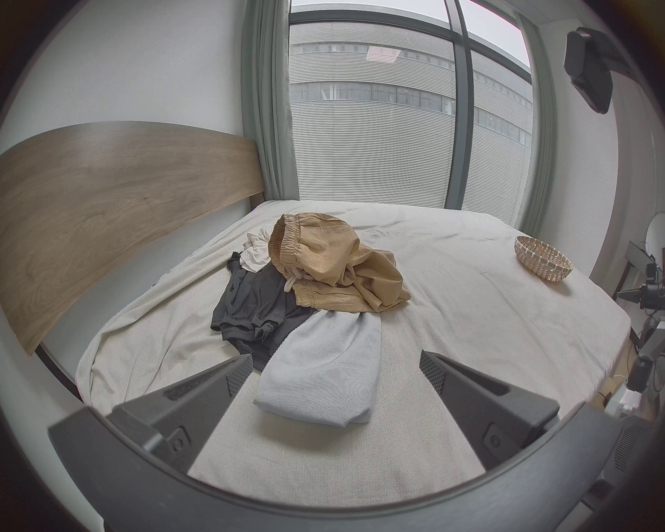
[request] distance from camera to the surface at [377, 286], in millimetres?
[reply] Looks like 329 millimetres.
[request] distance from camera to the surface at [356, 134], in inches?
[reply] It's about 47.9 inches away.
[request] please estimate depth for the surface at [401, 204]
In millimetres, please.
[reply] 1479 millimetres, roughly.
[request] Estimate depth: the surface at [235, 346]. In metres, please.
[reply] Its depth is about 0.248 metres.
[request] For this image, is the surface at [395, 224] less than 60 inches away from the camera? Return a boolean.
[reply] true
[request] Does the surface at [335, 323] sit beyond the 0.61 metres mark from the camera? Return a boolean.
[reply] false
